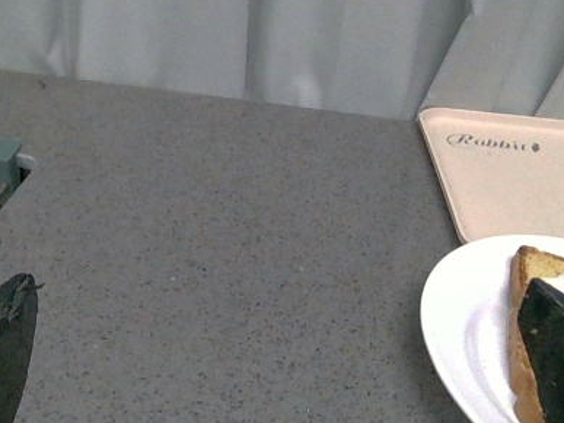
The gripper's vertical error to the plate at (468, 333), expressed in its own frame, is 0.205 m down.
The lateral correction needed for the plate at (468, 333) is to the right.
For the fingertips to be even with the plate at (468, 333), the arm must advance 0.206 m.
